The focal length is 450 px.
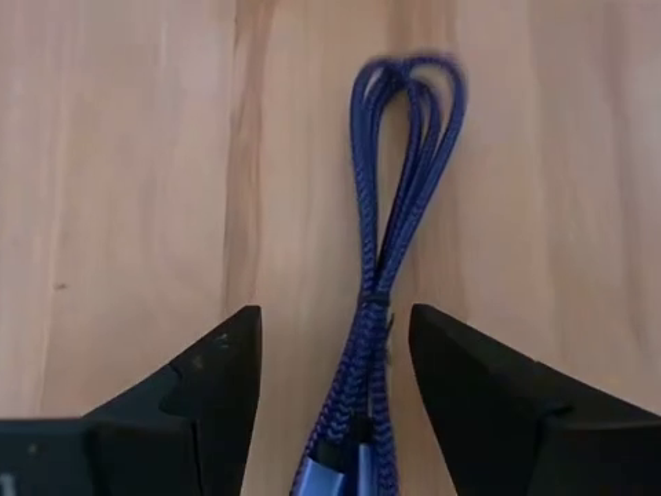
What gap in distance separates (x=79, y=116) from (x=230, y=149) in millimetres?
46

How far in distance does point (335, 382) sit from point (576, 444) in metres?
0.065

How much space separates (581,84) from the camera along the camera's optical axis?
0.144m

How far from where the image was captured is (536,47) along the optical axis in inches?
5.69

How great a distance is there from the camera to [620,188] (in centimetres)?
13.8

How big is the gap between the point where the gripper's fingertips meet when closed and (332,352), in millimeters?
12

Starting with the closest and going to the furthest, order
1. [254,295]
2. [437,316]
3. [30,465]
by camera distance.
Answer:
[30,465] → [437,316] → [254,295]

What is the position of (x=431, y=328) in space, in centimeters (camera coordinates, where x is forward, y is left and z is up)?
(9.3, -2.1, -1.7)

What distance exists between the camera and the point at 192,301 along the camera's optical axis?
0.386 ft

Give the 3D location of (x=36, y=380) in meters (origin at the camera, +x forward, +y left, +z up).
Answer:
(0.109, 0.077, -0.035)

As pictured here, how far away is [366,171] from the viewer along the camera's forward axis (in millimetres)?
125

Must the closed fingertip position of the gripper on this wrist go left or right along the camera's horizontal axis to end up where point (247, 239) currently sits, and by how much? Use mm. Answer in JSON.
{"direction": "left", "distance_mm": 24}

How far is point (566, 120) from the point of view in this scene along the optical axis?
0.461 feet

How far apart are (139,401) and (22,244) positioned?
0.084m

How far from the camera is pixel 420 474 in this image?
11.6 cm

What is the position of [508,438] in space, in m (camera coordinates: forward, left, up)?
(0.068, -0.026, -0.028)

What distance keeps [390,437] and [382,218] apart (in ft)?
0.188

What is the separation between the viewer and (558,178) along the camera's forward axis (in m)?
0.136

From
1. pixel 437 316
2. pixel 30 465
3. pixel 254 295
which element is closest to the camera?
pixel 30 465

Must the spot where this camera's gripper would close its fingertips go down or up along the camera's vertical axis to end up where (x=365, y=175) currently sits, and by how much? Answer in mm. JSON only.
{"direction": "up", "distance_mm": 40}

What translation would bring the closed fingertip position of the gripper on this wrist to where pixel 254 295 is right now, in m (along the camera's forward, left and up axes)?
(0.010, 0.022, 0.007)

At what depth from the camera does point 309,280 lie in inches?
4.82

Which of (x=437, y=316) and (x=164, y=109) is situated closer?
(x=437, y=316)

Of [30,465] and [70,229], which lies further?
[70,229]

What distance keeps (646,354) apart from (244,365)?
0.113 metres

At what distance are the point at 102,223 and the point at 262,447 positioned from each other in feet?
0.243
